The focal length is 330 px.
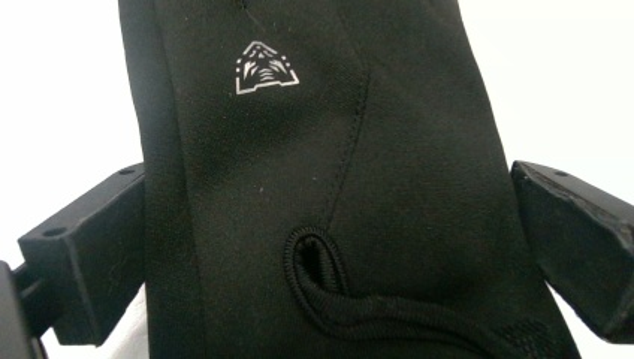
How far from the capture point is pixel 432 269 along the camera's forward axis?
84mm

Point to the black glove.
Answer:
(299, 150)

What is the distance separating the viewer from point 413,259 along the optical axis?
0.08 metres

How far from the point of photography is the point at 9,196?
10.5 centimetres

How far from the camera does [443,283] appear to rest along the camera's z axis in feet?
0.27
